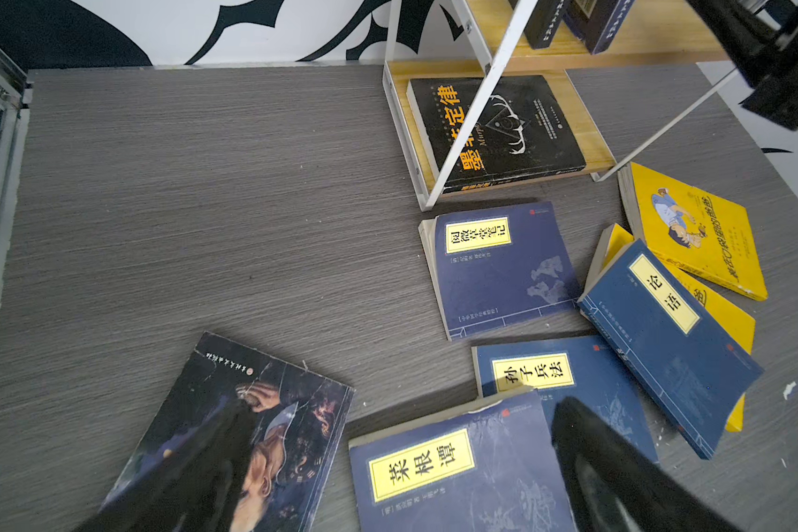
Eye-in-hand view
If the camera panned left, would the dark blue portrait book at (575, 366)'s distance from the centre of the view grow? -> Yes
To bring the dark blue portrait book at (575, 366) within the gripper's grasp, should the gripper travel toward the camera image's right side? -> Yes
After a horizontal flip (left swapped with right), which half of the image would the navy book at (695, 370) be in, right or left? -> Left
